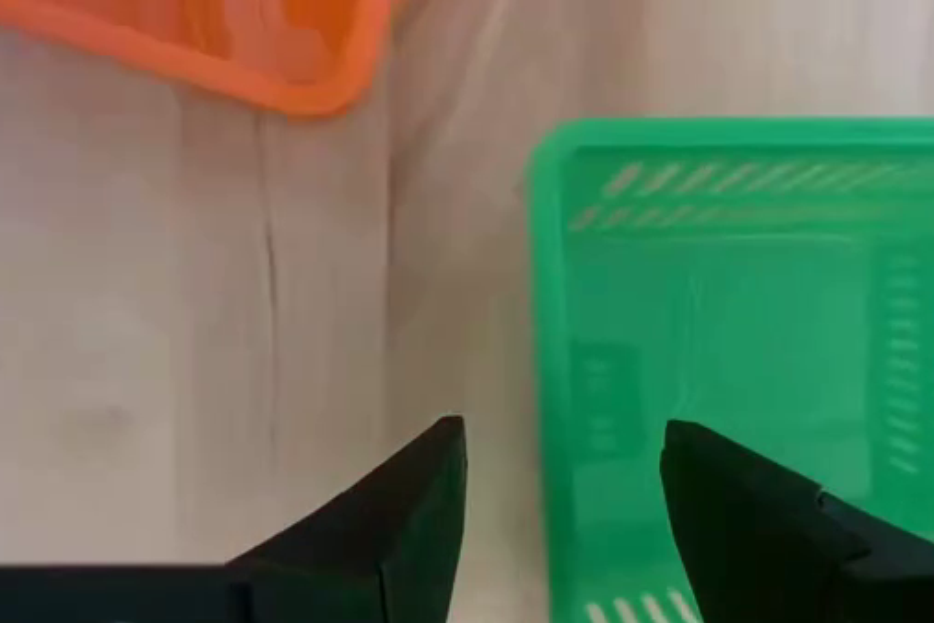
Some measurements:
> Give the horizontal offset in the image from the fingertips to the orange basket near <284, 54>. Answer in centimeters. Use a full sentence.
Measured sideways from the fingers, the position of the orange basket near <284, 54> is 6.2 cm to the left.
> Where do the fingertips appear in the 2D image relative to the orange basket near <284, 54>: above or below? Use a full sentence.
The fingertips appear below the orange basket near <284, 54> in the 2D image.
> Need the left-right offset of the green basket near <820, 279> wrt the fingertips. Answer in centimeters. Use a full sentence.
Relative to the jaws, the side-to-side position of the green basket near <820, 279> is 6.9 cm to the right.
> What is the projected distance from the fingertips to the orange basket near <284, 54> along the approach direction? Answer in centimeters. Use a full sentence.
Counting only the direction the gripper points, the orange basket near <284, 54> is ahead of the jaw tips by 5.0 cm.
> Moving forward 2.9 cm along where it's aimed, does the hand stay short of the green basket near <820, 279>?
Yes
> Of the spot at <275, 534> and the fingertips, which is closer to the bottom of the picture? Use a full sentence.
The spot at <275, 534> is nearer the bottom of the picture than the fingertips.
